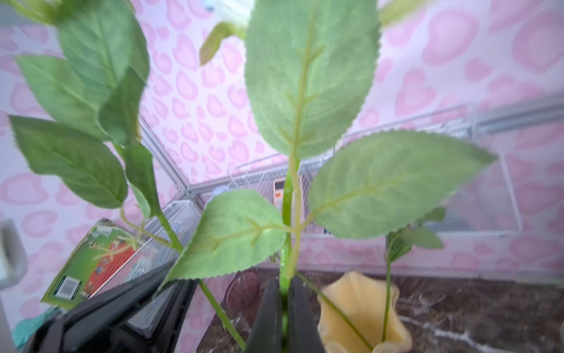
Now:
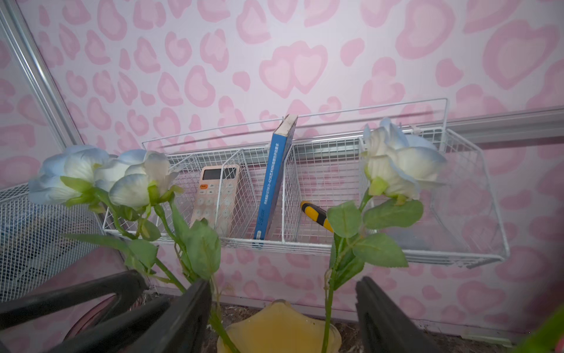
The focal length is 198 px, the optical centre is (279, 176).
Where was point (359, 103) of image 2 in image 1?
[395, 109]
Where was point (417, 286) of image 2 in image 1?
[467, 246]
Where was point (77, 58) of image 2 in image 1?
[169, 119]
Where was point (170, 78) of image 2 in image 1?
[235, 119]
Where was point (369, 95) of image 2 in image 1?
[403, 101]
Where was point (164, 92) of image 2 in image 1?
[232, 129]
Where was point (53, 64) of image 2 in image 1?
[152, 125]
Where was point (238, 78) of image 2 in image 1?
hidden
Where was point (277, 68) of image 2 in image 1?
hidden
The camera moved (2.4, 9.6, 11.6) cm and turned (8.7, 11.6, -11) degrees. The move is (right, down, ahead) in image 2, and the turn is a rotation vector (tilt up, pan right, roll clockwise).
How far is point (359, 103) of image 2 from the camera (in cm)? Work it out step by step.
In image 1: (395, 109)
Lens distortion: small
Without the rotation = (395, 109) rotated by (-8.7, -11.6, 11) degrees = (350, 162)
Parallax in y = 162 − 103 = 59 px
Pixels from centre = 162 − 176 = -14 px
Depth = (focal length × move down − pixels from centre × move ahead) / parallax = (198 × 9.6 − (-14) × 11.6) / 59 = (1900.8 − (-162.4)) / 59 = 2063.2 / 59 = 35.0 cm
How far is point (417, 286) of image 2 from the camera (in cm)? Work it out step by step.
In image 1: (467, 246)
Lens distortion: small, but non-square pixels can throw off triangulation
Depth by eye ≈ 41.6 cm
